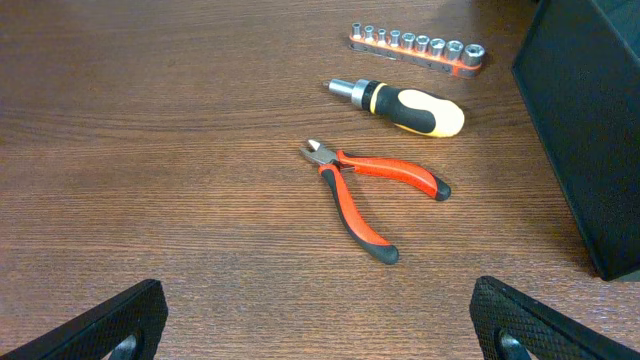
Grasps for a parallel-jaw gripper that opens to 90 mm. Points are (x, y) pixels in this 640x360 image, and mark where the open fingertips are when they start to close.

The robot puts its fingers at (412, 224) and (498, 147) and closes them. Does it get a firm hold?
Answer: No

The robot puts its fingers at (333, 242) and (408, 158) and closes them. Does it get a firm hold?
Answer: Yes

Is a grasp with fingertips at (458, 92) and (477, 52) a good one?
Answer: No

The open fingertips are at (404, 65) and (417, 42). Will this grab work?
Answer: Yes

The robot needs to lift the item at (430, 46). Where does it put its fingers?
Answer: [[383, 68], [406, 32]]

